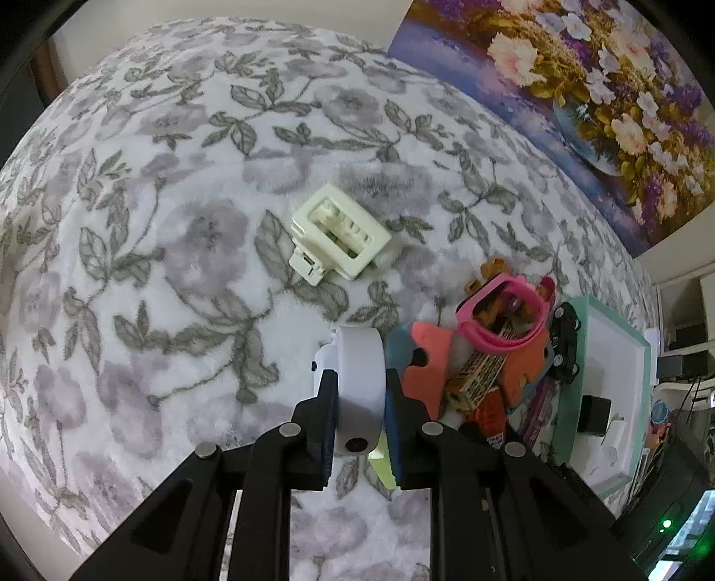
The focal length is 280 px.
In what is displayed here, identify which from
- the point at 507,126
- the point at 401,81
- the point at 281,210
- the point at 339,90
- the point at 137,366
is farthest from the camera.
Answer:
the point at 507,126

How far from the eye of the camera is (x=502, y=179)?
23.8 cm

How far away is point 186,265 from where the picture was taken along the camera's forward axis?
14.6cm

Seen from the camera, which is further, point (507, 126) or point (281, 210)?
point (507, 126)

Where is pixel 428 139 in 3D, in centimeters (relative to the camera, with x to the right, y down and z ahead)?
(7.0, -16.2, 22.3)

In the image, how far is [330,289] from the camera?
0.167m

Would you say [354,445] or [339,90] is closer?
[354,445]

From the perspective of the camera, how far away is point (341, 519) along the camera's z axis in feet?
0.450

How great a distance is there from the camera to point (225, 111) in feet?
0.577

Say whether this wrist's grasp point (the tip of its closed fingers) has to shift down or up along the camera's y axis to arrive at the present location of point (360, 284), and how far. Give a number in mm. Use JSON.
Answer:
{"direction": "up", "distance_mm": 49}

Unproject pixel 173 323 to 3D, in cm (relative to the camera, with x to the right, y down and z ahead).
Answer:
(-10.9, 1.0, 13.7)

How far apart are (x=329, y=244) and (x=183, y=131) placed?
174 mm

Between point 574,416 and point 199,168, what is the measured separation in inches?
14.37

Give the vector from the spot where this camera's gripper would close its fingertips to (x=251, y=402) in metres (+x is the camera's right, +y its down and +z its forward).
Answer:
(-0.059, 0.019, 0.011)

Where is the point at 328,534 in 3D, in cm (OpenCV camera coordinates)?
(-1.8, 14.8, 13.2)

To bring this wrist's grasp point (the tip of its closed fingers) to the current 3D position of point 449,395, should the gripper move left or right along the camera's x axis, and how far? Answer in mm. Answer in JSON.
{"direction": "right", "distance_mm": 59}

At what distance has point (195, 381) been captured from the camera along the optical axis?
0.135 meters

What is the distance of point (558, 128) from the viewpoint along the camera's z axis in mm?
249

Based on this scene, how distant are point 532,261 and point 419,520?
245 mm

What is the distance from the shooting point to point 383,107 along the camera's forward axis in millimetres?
219

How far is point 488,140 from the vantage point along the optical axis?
0.252m

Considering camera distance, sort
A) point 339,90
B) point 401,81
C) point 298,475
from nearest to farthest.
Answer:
point 298,475
point 339,90
point 401,81

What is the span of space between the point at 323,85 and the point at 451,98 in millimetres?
165

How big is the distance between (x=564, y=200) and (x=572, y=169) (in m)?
0.088

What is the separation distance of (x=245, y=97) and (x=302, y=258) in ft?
0.600

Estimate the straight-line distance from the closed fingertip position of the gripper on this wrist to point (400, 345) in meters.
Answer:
0.036

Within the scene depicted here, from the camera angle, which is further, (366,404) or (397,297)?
(397,297)
